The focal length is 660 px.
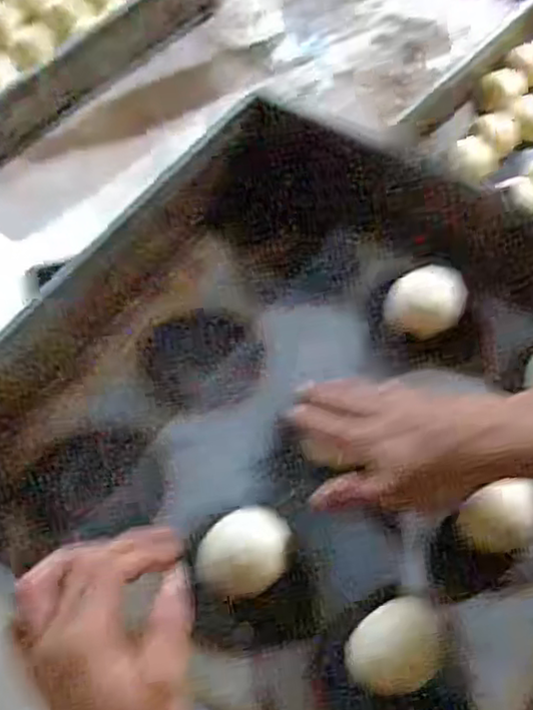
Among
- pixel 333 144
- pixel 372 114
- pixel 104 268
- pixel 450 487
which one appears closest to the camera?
pixel 450 487

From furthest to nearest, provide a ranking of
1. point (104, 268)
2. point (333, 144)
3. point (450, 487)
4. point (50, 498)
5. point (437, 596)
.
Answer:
point (333, 144) > point (104, 268) > point (50, 498) > point (437, 596) > point (450, 487)

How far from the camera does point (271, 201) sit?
54.1 centimetres

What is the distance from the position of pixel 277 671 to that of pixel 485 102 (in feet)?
2.339

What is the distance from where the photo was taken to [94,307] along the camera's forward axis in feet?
1.585

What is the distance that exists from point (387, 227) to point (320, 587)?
0.930 feet

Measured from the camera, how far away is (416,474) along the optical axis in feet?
1.160

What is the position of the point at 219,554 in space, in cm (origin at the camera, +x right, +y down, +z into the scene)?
(-2.9, 12.3, 39.2)

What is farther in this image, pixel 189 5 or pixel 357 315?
pixel 189 5

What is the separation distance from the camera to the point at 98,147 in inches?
35.76

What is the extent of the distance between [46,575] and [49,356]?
0.162 meters

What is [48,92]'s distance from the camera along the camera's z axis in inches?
35.93

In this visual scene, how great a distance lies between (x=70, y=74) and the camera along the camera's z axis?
92.6 cm

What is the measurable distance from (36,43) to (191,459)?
72.1 cm

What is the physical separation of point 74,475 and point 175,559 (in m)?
0.124

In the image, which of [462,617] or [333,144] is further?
[333,144]

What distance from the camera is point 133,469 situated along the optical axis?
0.459 meters

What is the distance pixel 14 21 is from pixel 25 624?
2.884ft

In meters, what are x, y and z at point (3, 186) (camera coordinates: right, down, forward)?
(-0.284, -0.167, 0.857)

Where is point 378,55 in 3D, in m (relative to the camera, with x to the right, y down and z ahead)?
(0.153, -0.367, 0.968)

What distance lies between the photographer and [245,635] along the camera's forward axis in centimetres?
37.3

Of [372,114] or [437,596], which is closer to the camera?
[437,596]

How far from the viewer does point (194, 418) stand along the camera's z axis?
1.616 ft
